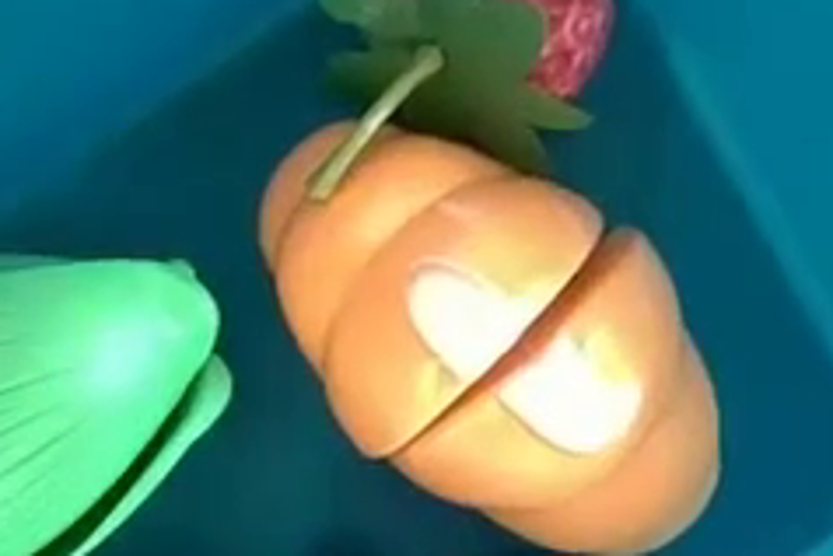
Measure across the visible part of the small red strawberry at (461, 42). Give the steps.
Actual span ≈ 2.9 cm
Edge pixels: (367, 37), (604, 50)
Span in the image = √((604 - 367)² + (50 - 37)²) = 237 px
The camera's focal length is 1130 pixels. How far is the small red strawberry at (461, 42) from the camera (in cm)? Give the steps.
Distance = focal length · actual span / span in the image = 1130 · 2.9 / 237 = 13.8 cm
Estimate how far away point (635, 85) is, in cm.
15.8
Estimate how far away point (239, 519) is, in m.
0.18
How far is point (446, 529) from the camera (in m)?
0.17
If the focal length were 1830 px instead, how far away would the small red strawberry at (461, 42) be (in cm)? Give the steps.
Distance = focal length · actual span / span in the image = 1830 · 2.9 / 237 = 22.4 cm
